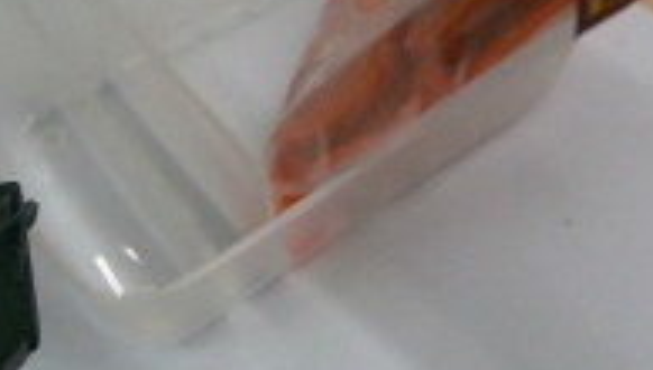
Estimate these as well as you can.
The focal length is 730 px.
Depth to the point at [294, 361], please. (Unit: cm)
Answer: Roughly 24.7 centimeters from the viewpoint.
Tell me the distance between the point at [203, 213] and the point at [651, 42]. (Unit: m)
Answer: About 0.220 meters apart.
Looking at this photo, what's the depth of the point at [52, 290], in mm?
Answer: The point at [52, 290] sits about 262 millimeters away.
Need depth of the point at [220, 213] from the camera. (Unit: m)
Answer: Around 0.282 meters.
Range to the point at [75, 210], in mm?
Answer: The depth is 282 millimeters.
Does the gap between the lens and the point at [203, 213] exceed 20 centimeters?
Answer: Yep
